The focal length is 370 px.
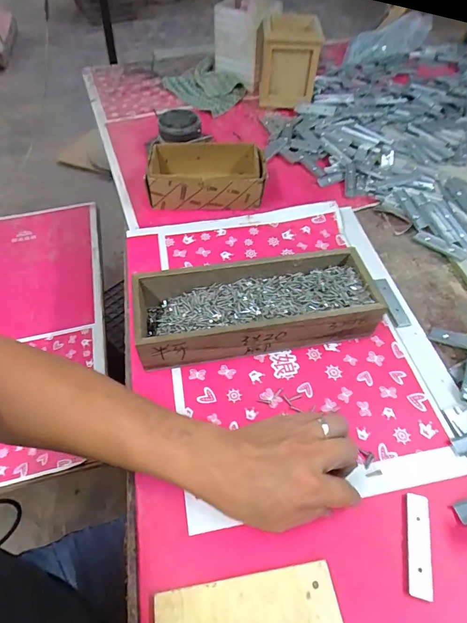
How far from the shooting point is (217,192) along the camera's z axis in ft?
1.926

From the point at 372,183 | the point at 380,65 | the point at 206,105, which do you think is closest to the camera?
the point at 372,183

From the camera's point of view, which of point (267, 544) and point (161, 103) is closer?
point (267, 544)

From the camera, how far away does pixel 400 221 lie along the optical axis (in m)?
0.606

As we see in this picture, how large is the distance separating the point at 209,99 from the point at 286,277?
542 mm

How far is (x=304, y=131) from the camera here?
73.0 centimetres

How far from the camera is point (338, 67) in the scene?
3.142ft

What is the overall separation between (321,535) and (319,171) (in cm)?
58.0

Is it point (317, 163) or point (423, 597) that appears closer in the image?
point (423, 597)

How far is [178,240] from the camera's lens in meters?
0.566

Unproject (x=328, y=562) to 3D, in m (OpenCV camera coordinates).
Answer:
(0.082, 0.216, 0.322)

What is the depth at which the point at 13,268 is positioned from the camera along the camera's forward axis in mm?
953

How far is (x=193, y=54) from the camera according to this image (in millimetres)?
970

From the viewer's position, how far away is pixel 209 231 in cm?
57.6

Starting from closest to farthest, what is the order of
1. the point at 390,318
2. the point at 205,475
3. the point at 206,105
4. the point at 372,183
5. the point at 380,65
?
the point at 205,475 → the point at 390,318 → the point at 372,183 → the point at 206,105 → the point at 380,65

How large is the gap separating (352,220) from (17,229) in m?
0.865

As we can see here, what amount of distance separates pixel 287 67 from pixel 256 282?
0.542 m

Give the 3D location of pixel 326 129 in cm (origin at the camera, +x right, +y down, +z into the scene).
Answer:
(18.7, -36.6, 74.9)

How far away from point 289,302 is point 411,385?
0.169 meters

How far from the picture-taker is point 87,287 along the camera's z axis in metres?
0.965

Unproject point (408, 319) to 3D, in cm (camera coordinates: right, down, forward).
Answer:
(22.8, 1.1, 48.6)

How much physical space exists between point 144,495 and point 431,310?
1.386ft
